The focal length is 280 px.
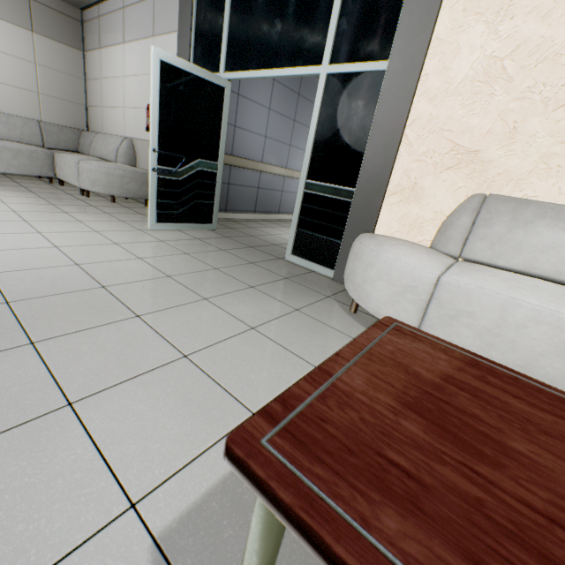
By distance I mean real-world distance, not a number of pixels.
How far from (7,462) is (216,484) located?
2.08ft

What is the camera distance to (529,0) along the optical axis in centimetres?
187

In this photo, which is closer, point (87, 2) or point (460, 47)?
point (460, 47)

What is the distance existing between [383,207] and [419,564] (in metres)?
2.66

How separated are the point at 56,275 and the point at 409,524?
247 centimetres

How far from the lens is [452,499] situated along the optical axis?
437 mm

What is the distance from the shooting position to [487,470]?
0.50m

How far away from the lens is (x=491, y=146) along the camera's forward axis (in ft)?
6.92

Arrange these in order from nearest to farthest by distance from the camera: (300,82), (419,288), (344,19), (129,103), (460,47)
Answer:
(419,288) < (460,47) < (344,19) < (129,103) < (300,82)

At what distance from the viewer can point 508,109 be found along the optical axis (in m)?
2.02

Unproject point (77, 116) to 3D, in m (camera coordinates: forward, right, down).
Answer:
(6.18, -4.49, -3.62)

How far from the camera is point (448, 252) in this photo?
2.14m

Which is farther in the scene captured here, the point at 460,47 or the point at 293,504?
the point at 460,47

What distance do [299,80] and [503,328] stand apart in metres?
6.17

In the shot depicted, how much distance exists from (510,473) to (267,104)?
6.17 meters

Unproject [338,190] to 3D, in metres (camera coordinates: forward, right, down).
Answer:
(2.98, 0.59, -0.97)

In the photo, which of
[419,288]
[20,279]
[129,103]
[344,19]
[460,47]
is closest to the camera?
[419,288]

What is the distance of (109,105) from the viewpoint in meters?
5.66

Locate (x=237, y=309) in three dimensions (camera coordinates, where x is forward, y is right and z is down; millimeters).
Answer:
(2055, -331, 196)

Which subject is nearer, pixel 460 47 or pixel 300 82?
pixel 460 47

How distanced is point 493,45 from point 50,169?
6931 millimetres

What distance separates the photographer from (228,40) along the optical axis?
11.7 feet

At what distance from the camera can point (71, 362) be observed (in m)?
1.28
